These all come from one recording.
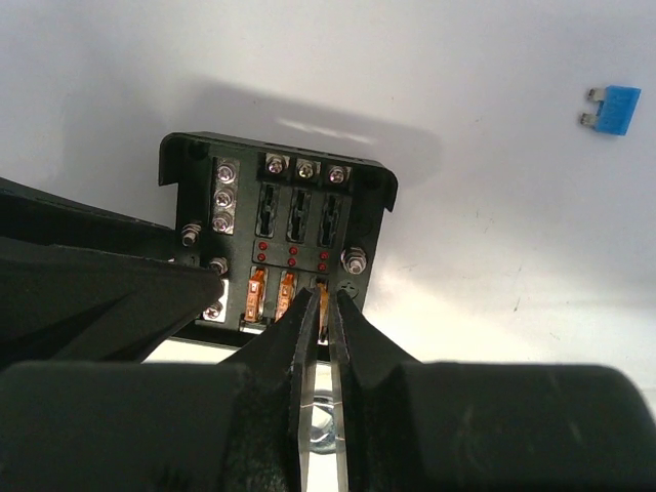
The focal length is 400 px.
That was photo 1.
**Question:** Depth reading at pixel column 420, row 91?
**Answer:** about 0.166 m

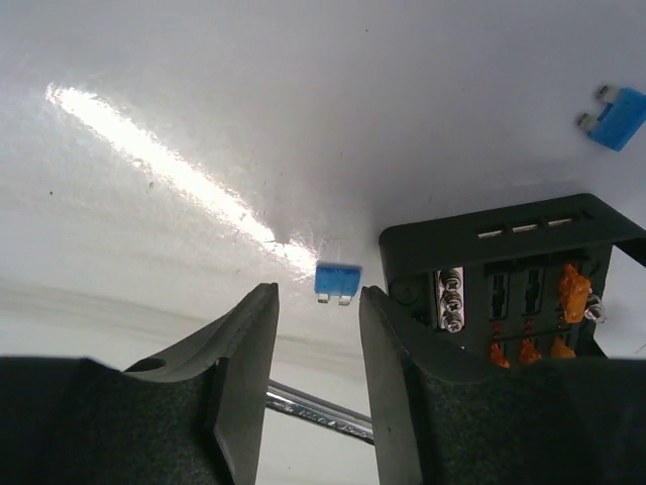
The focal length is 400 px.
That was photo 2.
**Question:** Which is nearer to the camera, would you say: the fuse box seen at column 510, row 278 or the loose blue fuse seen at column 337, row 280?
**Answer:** the fuse box

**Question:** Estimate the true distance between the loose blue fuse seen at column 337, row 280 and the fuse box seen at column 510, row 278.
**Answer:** about 0.070 m

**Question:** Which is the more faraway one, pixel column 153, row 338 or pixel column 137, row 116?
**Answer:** pixel column 153, row 338

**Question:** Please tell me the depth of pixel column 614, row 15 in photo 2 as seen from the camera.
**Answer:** about 0.124 m

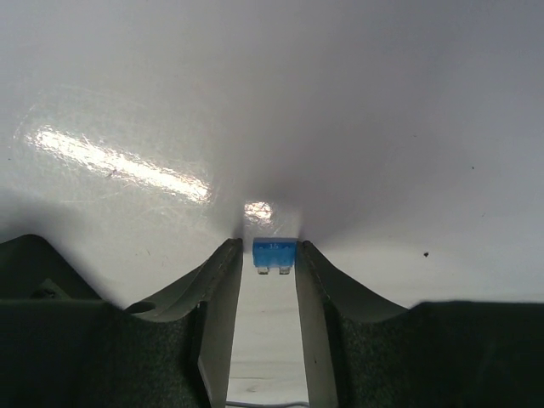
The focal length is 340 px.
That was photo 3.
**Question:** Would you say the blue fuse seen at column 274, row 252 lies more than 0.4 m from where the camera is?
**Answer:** no

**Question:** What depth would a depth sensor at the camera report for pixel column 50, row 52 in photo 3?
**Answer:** about 0.107 m

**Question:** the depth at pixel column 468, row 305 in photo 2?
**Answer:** about 0.153 m

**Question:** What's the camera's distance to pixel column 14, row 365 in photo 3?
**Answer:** about 0.030 m

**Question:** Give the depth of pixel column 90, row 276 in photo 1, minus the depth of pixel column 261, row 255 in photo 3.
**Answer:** -0.035 m

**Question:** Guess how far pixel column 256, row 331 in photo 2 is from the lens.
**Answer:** about 0.102 m

